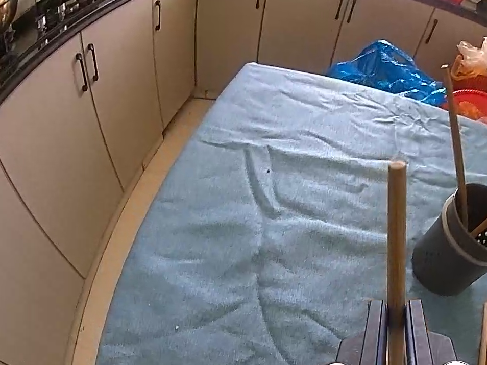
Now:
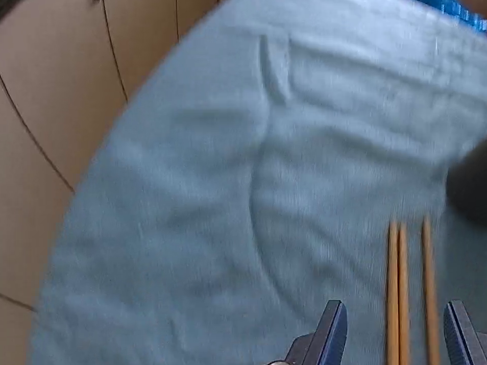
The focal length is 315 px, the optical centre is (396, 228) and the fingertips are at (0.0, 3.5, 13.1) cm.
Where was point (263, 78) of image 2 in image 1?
[252, 189]
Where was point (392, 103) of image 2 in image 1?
[361, 196]
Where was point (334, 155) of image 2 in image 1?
[318, 253]
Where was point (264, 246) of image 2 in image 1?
[274, 332]
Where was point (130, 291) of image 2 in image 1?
out of view
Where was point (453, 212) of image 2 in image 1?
[420, 287]
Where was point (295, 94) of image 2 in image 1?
[280, 201]
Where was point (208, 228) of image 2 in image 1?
[229, 321]
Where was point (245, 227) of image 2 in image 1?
[258, 317]
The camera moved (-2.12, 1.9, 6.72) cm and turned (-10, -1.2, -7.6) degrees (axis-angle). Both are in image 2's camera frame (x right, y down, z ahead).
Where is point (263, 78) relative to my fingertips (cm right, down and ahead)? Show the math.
Same point in image 1: (252, 189)
Lens distortion: too large to triangulate
Depth ≈ 24.7 cm
Right of the camera ≈ -12.2 cm
Down from the camera ≈ -13.8 cm
Offset = (right, down, depth) - fingertips = (-12.2, -13.8, 24.7) - (0.0, 3.5, 13.1) = (-12.2, -17.3, 11.6) cm
Would closing now pinch that exact spot? no
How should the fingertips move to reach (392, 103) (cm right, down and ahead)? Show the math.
Same point in image 1: (361, 196)
Lens distortion: too large to triangulate
Depth ≈ 29.5 cm
Right of the camera ≈ -0.4 cm
Down from the camera ≈ -12.4 cm
Offset = (right, down, depth) - fingertips = (-0.4, -12.4, 29.5) - (0.0, 3.5, 13.1) = (-0.4, -15.9, 16.4) cm
Would closing now pinch that exact spot? no
